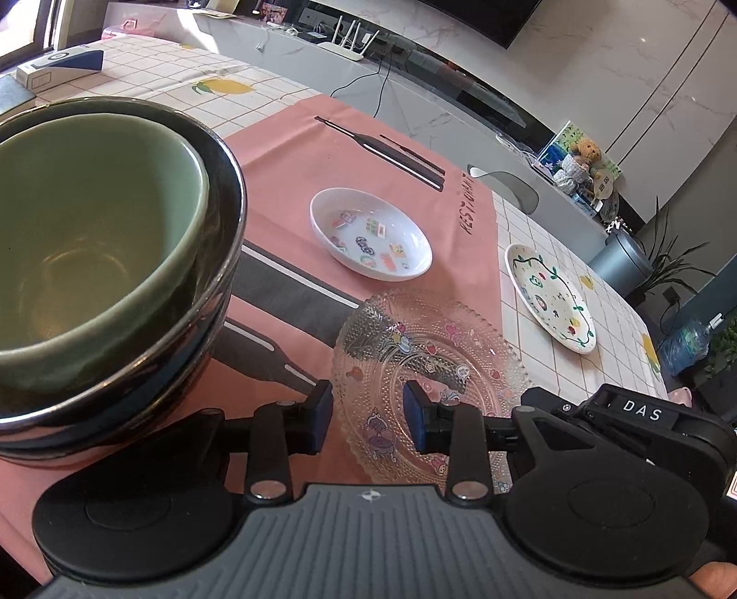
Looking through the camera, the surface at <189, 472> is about 6.0 cm away.
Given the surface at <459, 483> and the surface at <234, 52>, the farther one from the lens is the surface at <234, 52>.
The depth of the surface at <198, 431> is 7.8 cm.
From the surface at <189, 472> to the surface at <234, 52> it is 173.3 cm.
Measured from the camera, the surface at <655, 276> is 135.1 cm away.
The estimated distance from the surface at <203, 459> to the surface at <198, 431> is 1.4 cm.
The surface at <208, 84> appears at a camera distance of 31.8 cm.
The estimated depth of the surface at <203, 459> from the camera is 6.6 cm.
